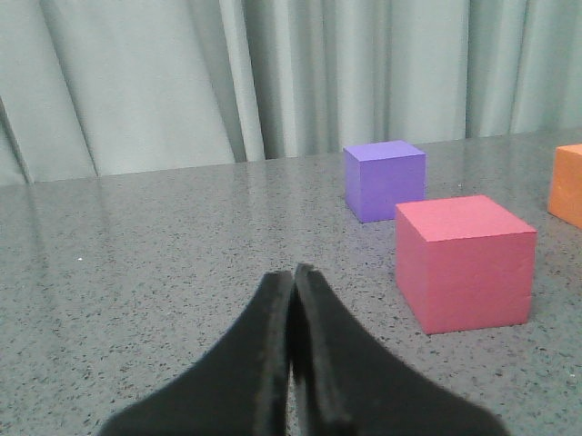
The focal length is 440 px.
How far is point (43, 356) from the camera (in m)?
0.266
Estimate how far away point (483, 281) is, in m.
0.246
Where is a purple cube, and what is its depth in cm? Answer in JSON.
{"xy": [384, 178], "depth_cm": 39.8}
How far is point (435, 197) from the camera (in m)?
0.456
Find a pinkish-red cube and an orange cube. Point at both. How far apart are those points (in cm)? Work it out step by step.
Pinkish-red cube: at (464, 262), depth ≈ 24.1 cm
Orange cube: at (568, 184), depth ≈ 36.9 cm
Gap in the image plane ≈ 14.2 cm
Depth gap = 36.9 - 24.1 = 12.8 cm
Straight-line distance = sqrt(gap in the image plane^2 + depth gap^2) = sqrt(14.2^2 + 12.8^2) = 19.1 cm
